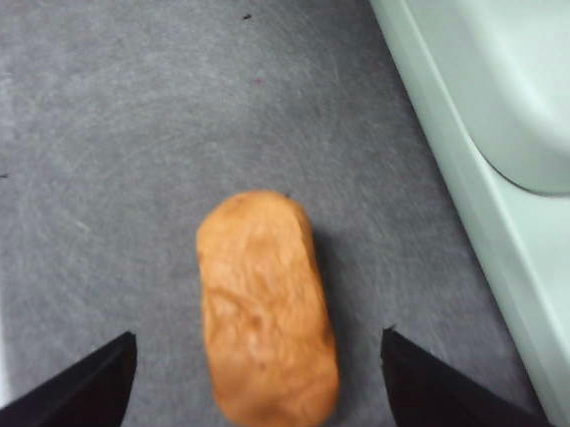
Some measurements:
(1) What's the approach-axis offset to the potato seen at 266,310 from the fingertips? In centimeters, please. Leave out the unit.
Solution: 4.1
